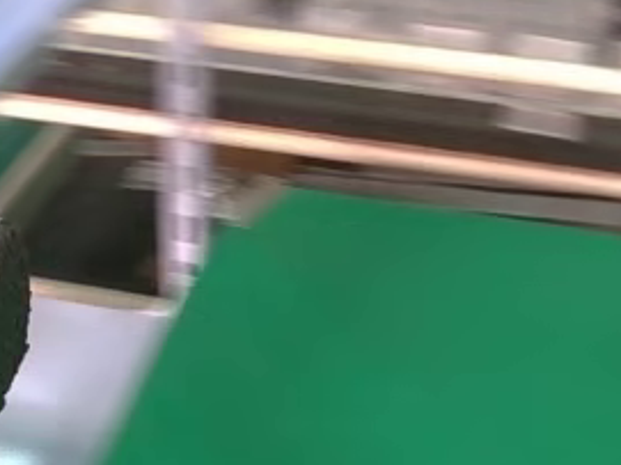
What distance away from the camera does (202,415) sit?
0.69m

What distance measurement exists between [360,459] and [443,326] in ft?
0.49

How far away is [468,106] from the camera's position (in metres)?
1.01

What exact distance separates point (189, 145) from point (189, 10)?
4.22 inches

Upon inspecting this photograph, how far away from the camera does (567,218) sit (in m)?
1.02

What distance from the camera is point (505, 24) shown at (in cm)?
110.3

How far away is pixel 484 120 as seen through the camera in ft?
3.31

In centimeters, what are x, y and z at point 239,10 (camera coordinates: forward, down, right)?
(110.3, -24.8, -7.9)

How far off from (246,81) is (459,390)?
0.46 metres

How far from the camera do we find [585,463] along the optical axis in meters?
0.67

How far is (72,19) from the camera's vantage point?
494mm

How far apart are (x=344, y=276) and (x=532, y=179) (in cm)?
27.6

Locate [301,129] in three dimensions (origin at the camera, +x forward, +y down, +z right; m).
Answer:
(1.030, -0.107, -0.010)

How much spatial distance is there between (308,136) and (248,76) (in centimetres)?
9.2

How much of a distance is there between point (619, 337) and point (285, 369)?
259 millimetres

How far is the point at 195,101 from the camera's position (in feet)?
2.39

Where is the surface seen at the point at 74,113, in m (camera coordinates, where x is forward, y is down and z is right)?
(1.088, -0.131, -0.259)

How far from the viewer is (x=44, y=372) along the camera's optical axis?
0.91m
